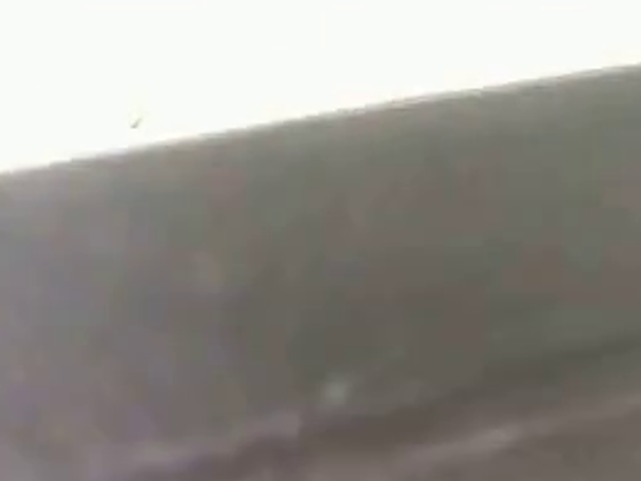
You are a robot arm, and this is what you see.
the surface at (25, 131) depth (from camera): 20.3 cm
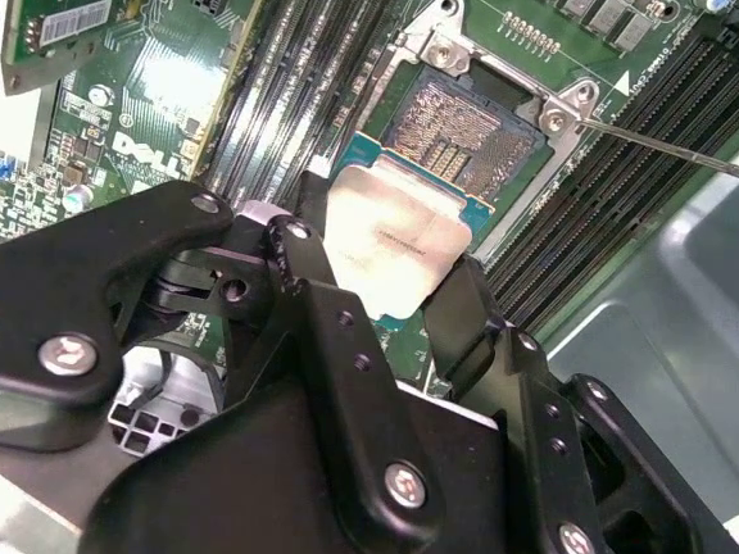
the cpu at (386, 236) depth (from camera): 14.8 cm
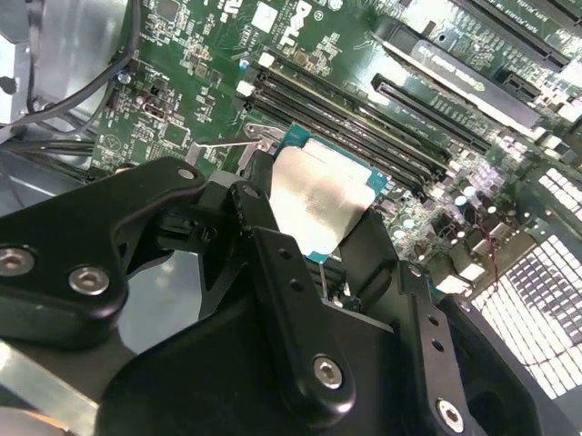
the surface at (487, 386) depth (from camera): 9.3 cm
